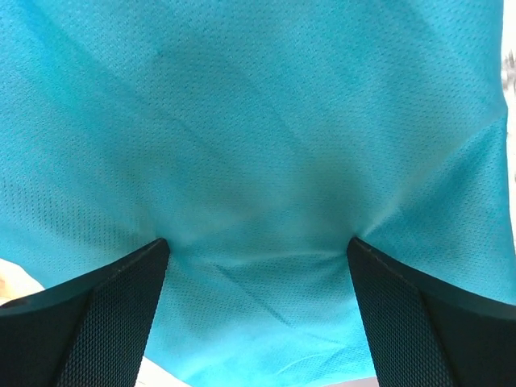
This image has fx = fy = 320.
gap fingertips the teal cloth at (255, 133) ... 5.8 centimetres
